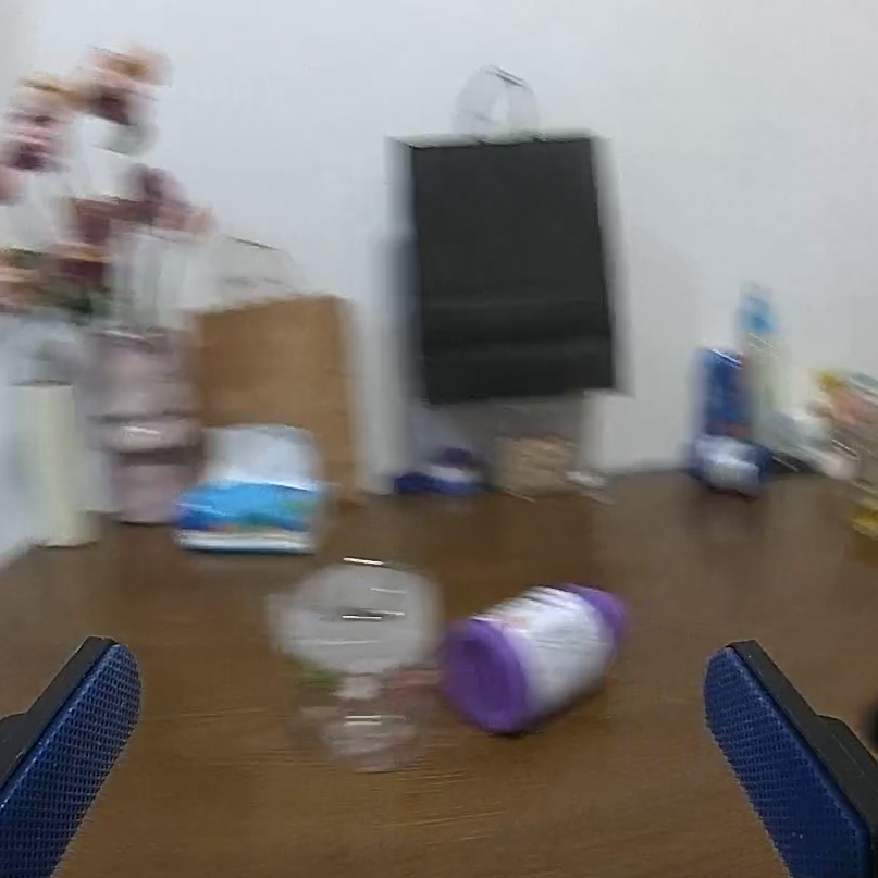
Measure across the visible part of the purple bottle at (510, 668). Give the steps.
Actual size ≈ 11.0 cm
Edge pixels: (445, 697), (625, 619)
Size in the image = √((625 − 445)² + (697 − 619)²) = 196 px
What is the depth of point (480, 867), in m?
0.238
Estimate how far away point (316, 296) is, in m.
0.821
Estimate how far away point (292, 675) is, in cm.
41.4
